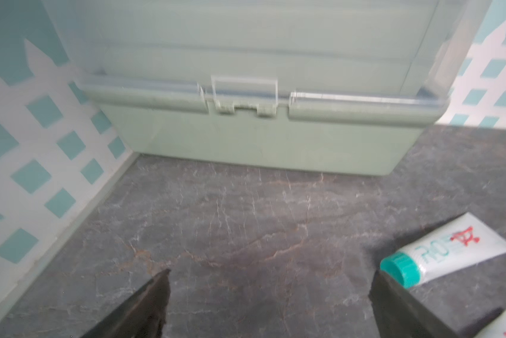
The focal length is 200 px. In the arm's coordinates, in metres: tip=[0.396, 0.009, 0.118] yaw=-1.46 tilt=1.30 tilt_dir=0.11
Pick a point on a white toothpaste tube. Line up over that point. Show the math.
White toothpaste tube: at (463, 242)
Where the gripper would land: (267, 337)
Gap right in the picture ≈ 0.193 m
Gap up in the picture ≈ 0.066 m
Picture right, in the arm's axes = (cos(yaw), sin(yaw)) = (cos(-1.46), sin(-1.46)) = (0.111, -0.994)
Picture up, in the arm's axes = (-sin(yaw), cos(yaw)) = (0.994, 0.111)
Move = gap right × picture right + gap up × picture up = 0.193 × (0.111, -0.994) + 0.066 × (0.994, 0.111) = (0.087, -0.185) m
Target = tip + move = (0.396, 0.009) + (0.087, -0.185) = (0.483, -0.176) m
Length of the move = √(0.087² + (-0.185)²) = 0.204 m
Already lined up (within 0.02 m)? 0.204 ≥ 0.02, so no
